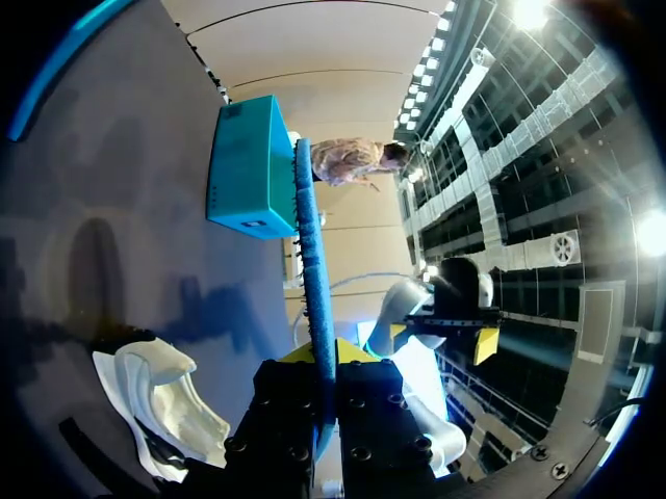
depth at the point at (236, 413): 1.3ft
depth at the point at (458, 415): 15.0ft
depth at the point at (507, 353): 11.5ft
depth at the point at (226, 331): 1.4ft
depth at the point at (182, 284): 1.0ft
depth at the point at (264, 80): 4.8ft
